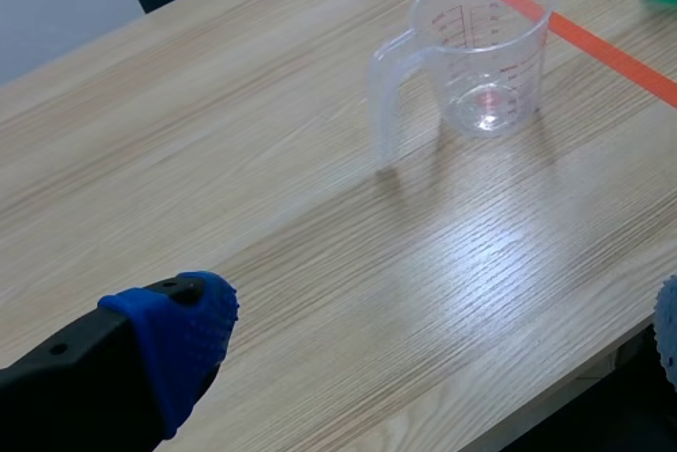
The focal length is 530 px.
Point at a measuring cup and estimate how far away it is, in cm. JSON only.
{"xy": [479, 50], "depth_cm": 31.6}
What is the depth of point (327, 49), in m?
0.49
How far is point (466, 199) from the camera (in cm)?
36.6
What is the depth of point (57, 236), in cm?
42.2
